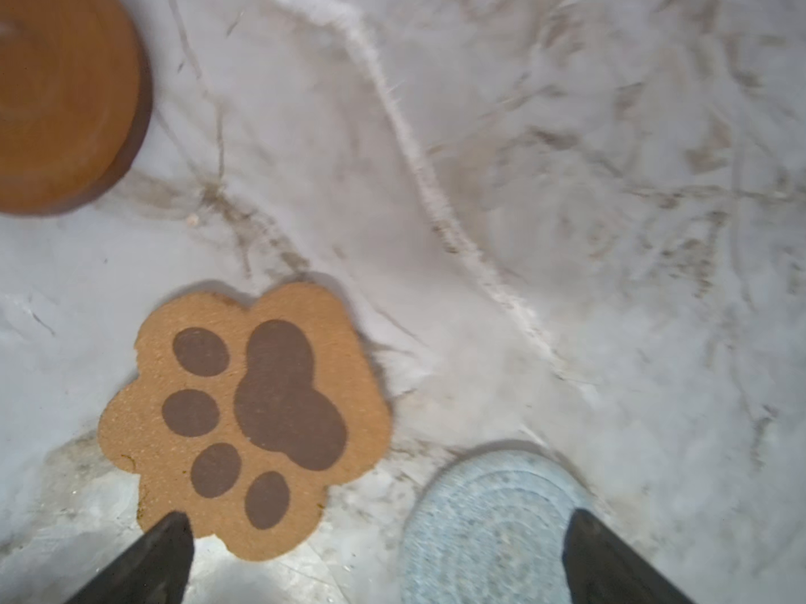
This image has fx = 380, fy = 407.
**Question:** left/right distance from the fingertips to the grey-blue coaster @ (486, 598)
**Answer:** Right by 0.053 m.

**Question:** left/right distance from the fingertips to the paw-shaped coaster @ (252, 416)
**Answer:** Left by 0.058 m.

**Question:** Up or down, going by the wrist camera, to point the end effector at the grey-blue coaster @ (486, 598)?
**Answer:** Down.

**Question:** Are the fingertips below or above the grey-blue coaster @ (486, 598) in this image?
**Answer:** Above.

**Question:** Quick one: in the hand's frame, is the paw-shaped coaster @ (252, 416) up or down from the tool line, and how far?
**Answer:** Down by 0.028 m.

